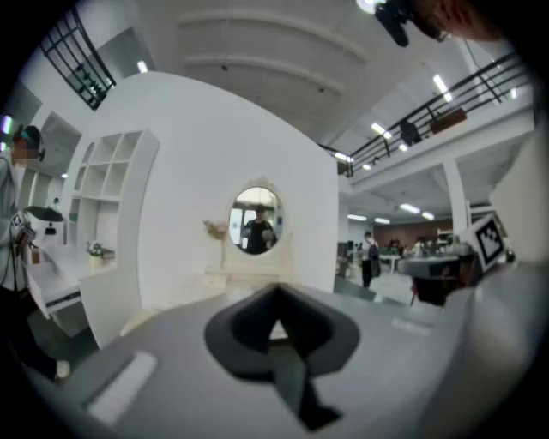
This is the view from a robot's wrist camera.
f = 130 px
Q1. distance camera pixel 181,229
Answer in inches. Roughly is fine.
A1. 36 in.

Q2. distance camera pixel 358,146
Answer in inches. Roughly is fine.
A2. 166 in.

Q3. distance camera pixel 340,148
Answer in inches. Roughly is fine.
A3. 169 in.

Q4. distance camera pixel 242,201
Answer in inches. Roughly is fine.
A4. 42 in.

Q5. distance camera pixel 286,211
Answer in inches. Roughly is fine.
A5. 43 in.

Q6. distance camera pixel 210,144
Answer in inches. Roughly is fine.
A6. 40 in.

